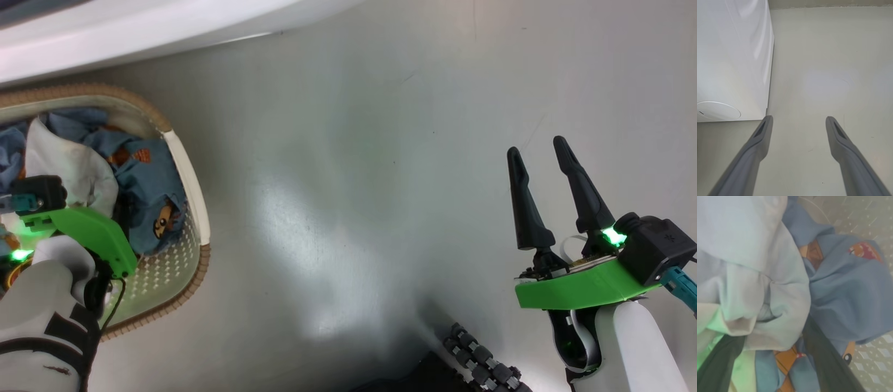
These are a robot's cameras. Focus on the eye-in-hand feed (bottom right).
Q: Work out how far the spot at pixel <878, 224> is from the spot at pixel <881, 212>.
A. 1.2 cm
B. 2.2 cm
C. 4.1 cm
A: A. 1.2 cm
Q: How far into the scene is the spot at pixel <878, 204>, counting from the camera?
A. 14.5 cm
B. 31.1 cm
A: A. 14.5 cm
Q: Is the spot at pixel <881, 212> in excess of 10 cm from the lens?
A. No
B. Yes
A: B. Yes
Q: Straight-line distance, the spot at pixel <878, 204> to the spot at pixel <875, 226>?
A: 2.2 cm
